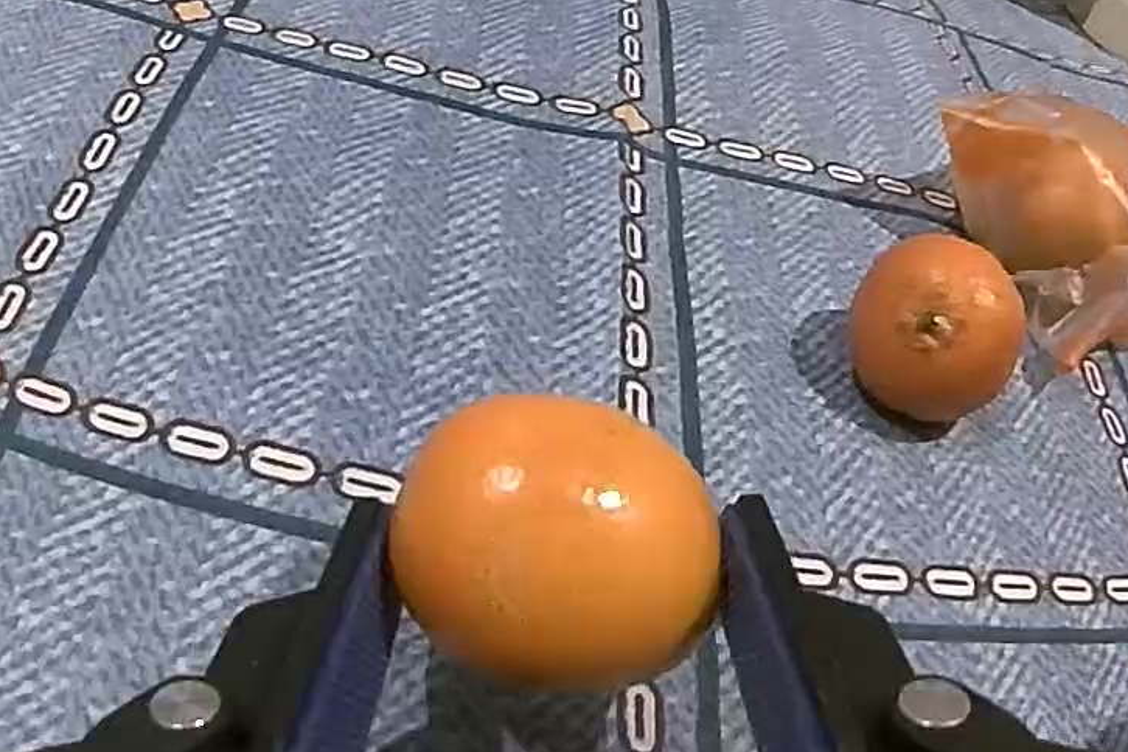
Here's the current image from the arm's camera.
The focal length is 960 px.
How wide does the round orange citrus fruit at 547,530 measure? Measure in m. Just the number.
0.039
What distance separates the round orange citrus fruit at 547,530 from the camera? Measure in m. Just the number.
0.102
